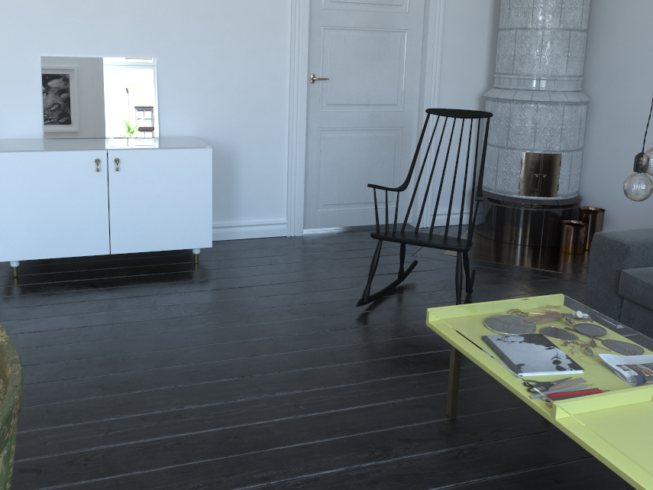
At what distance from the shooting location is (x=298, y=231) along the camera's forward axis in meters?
4.87

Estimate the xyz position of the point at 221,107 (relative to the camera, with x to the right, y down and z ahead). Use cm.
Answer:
(-71, -93, 445)

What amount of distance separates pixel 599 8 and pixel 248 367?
362 cm

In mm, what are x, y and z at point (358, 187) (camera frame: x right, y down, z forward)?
(240, -431, 5038)

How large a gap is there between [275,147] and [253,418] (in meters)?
2.53

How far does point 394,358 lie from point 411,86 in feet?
8.52

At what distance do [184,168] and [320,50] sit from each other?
1.41m

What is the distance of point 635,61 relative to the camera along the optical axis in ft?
14.6

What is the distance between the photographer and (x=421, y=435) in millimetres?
2441

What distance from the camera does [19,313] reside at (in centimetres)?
334

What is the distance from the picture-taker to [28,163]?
361 centimetres

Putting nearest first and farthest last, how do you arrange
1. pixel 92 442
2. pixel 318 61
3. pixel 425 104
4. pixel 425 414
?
1. pixel 92 442
2. pixel 425 414
3. pixel 318 61
4. pixel 425 104

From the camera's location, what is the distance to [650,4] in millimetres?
4279

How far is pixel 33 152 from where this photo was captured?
3601 mm

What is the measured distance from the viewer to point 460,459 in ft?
7.59

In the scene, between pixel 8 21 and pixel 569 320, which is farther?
pixel 569 320

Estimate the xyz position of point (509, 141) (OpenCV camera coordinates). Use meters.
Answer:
(1.29, -0.73, 4.74)

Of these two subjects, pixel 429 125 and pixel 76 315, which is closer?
pixel 76 315

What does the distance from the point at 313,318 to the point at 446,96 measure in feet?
7.87

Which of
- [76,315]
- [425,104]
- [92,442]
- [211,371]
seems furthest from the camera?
[425,104]

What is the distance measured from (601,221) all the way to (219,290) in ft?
8.94

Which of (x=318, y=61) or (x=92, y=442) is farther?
(x=318, y=61)

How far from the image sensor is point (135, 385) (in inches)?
106
